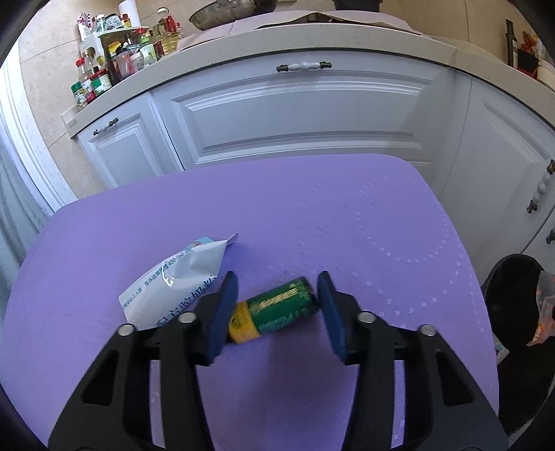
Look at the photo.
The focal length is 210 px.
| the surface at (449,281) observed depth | 4.4 inches |
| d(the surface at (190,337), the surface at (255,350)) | 2.2 inches |
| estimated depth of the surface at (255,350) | 4.3 inches |
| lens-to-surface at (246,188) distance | 8.3 inches |
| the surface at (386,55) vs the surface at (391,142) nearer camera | The surface at (386,55) |
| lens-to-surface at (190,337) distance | 2.7 inches |
